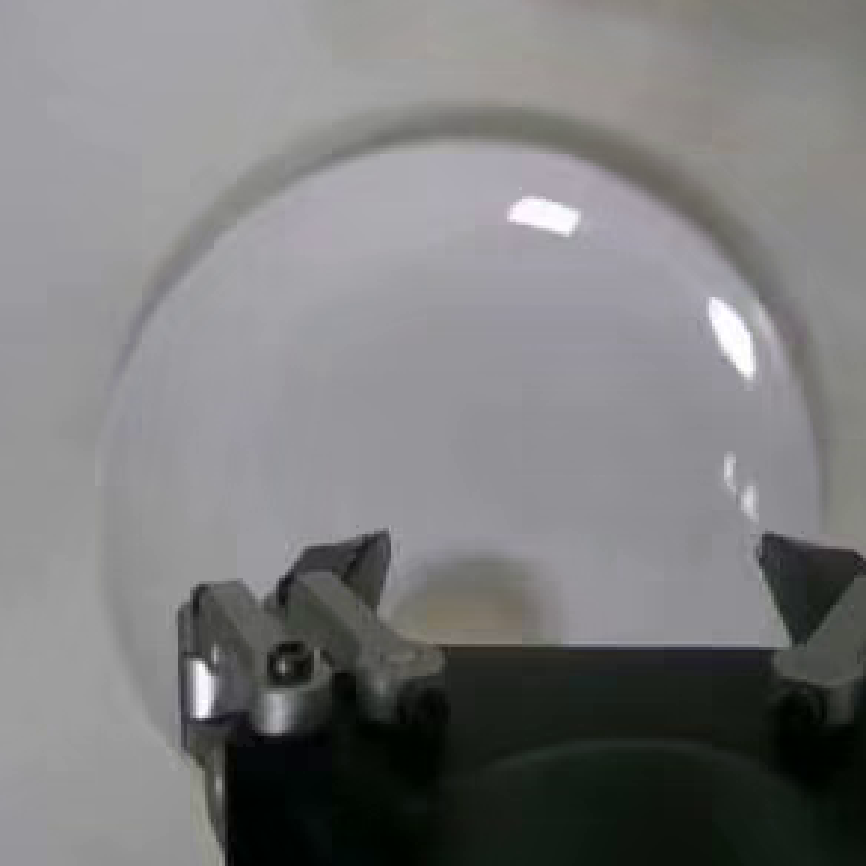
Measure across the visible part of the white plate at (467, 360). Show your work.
Real size: about 30.1 cm
Edge pixels: (103, 452), (792, 368)
Size in the image = sqrt((792 - 103)^2 + (452 - 368)^2) = 694 px
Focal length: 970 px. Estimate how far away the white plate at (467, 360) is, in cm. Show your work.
Depth = focal length * real size / size in the image = 970 * 30.1 / 694 = 42.1 cm
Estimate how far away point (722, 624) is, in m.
0.441
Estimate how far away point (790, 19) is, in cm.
45.8
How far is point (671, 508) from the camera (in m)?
0.440
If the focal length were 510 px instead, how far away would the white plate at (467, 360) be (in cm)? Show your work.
Depth = focal length * real size / size in the image = 510 * 30.1 / 694 = 22.1 cm
